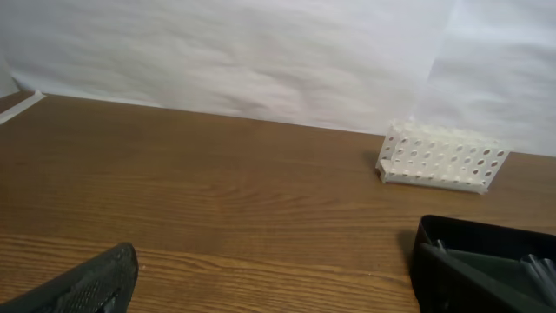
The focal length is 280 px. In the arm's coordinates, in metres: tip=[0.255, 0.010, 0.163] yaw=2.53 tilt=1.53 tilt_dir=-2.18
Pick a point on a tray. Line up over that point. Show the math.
Tray: at (486, 233)
Going straight down, the gripper lands: below the picture
Error right in the picture ~ 0.270 m
Error up in the picture ~ 0.207 m
Picture right, in the arm's axes = (cos(yaw), sin(yaw)) = (cos(2.53), sin(2.53)) = (-0.819, 0.574)
Picture up, in the arm's axes = (-sin(yaw), cos(yaw)) = (-0.574, -0.819)
Move = error right * picture right + error up * picture up = 0.270 * (-0.819, 0.574) + 0.207 * (-0.574, -0.819) = (-0.340, -0.015) m
Target = tip + move = (0.255, 0.010) + (-0.340, -0.015) = (-0.085, -0.005) m
Length of the move = sqrt((-0.340)**2 + (-0.015)**2) = 0.340 m
Lined up before the move (within 0.02 m)? 0.340 >= 0.02, so no
